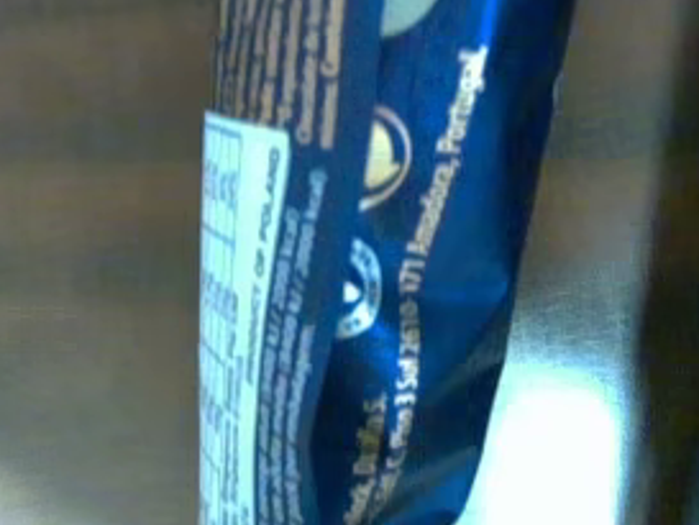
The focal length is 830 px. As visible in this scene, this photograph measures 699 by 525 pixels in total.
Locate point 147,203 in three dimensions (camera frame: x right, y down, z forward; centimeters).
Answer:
(-2.1, -0.6, 8.7)

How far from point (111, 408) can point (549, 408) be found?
0.049 m

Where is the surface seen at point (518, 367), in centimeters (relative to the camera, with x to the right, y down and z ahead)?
(1.8, 1.1, 9.0)

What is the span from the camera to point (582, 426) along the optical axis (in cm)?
9.2

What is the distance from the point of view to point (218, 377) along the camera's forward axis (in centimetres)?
6.5

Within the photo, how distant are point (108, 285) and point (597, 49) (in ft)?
0.179

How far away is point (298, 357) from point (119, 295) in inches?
1.44

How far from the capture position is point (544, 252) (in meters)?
0.086

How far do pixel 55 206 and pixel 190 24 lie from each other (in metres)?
0.024

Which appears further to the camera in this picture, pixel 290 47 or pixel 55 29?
pixel 55 29

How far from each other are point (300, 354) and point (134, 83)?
0.124 ft

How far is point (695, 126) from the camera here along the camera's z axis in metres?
0.082

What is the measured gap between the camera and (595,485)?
0.307 ft

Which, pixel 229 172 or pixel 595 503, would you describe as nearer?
pixel 229 172

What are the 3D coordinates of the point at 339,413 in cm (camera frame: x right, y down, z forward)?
(-0.1, 1.1, 6.1)

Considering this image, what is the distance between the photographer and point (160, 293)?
0.293 ft

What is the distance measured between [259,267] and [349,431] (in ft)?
0.045

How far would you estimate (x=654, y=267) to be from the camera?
0.282ft

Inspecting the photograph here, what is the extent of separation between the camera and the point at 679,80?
0.265 feet

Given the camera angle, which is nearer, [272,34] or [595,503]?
[272,34]

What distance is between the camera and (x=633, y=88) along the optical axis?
0.081 meters
